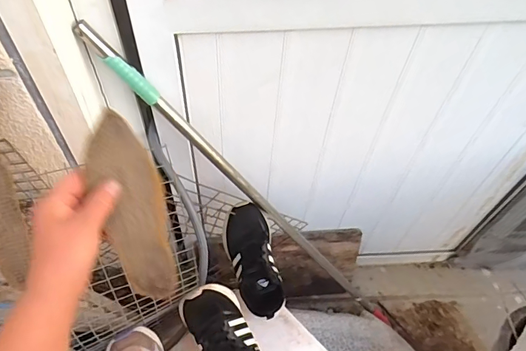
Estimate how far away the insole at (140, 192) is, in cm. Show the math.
Endpoints: (99, 120), (169, 297)
Physical size ≈ 19.2 cm
Size in pixels = √((169 − 99)² + (297 − 120)²) = 190 px
Focal length ≈ 420 px
Depth = focal length × physical size ÷ size in pixels = 420 × 19.2 ÷ 190 = 42.4 cm
